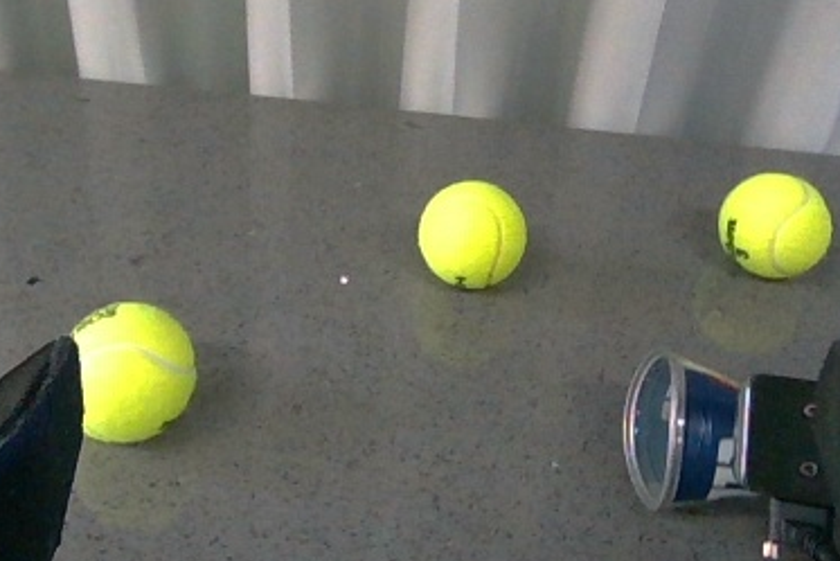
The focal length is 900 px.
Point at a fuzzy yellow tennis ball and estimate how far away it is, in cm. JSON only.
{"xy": [474, 221], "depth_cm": 53.7}
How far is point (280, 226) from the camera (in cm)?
61.6
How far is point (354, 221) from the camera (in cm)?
62.6
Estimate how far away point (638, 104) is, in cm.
74.1
